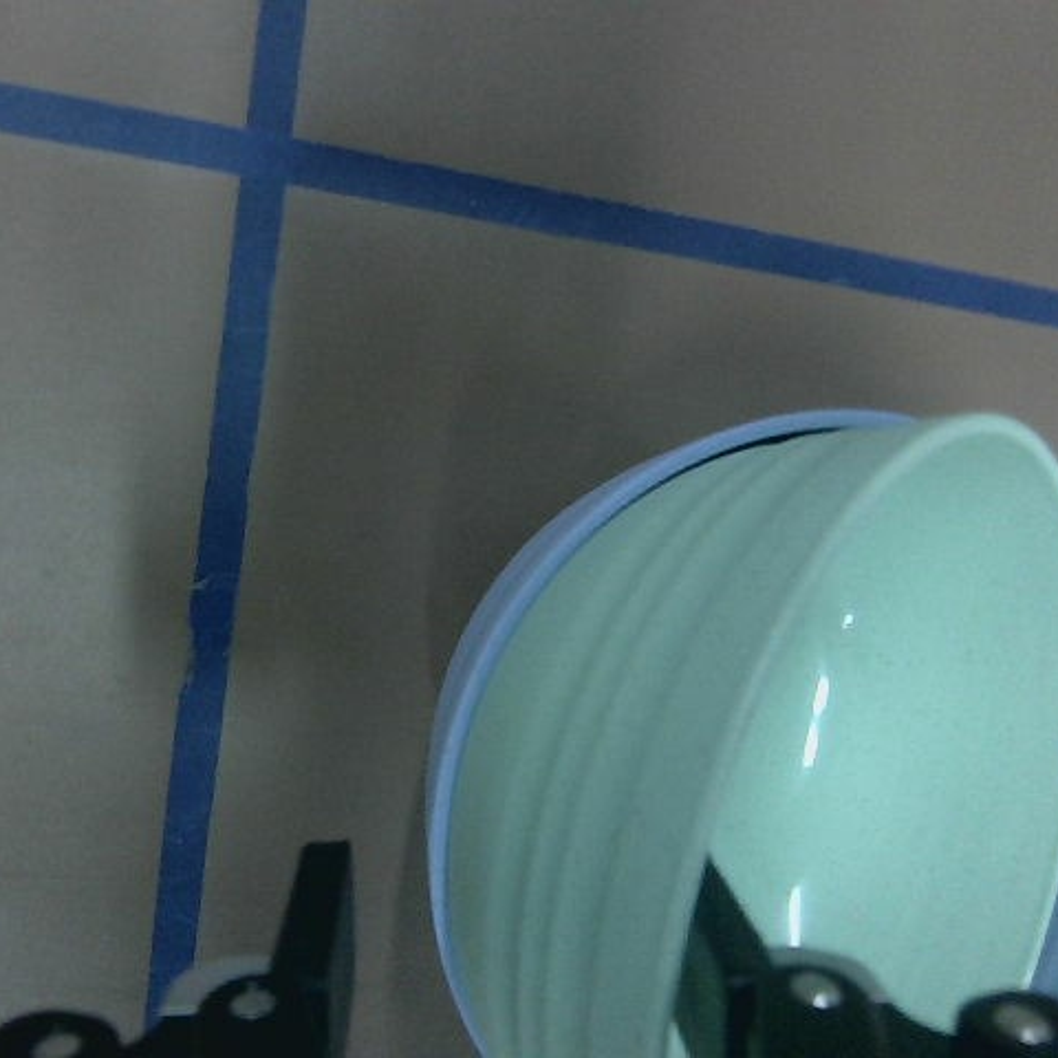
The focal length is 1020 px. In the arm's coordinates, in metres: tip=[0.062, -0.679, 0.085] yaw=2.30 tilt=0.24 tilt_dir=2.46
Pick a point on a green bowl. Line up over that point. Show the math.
Green bowl: pixel (858, 726)
Going straight down, the gripper lands at: (499, 896)
Gap right in the picture ~ 0.110 m
Gap up in the picture ~ 0.003 m
Picture right, in the arm's axes = (cos(yaw), sin(yaw)) = (cos(2.30), sin(2.30)) = (-0.666, 0.746)
Picture up, in the arm's axes = (-sin(yaw), cos(yaw)) = (-0.746, -0.666)
Move = gap right * picture right + gap up * picture up = 0.110 * (-0.666, 0.746) + 0.003 * (-0.746, -0.666) = (-0.075, 0.080) m
Goal = tip + move = (0.062, -0.679) + (-0.075, 0.080) = (-0.013, -0.599) m
Distance to move = sqrt((-0.075)**2 + 0.080**2) = 0.110 m
Lined up to begin with (within 0.02 m)? 0.110 >= 0.02, so no
